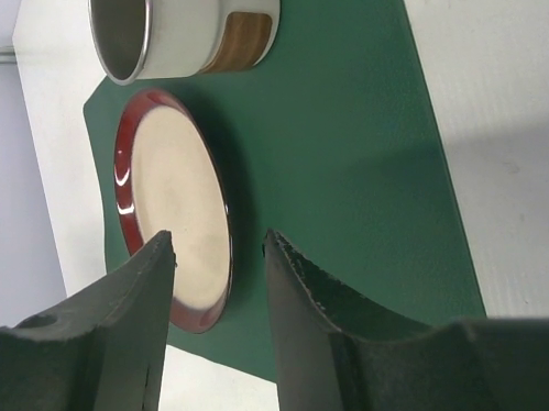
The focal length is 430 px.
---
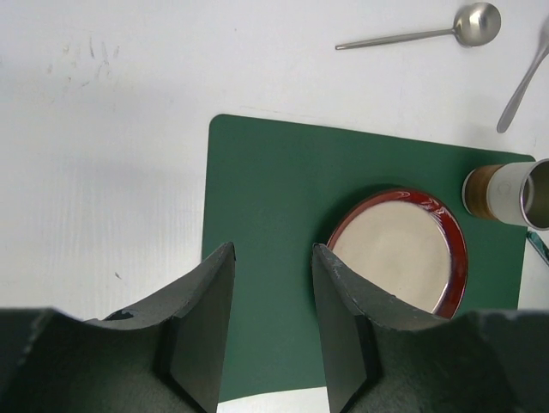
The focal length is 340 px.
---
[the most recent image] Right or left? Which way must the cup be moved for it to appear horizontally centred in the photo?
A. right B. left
B
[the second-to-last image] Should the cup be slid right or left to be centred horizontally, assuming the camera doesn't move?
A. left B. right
B
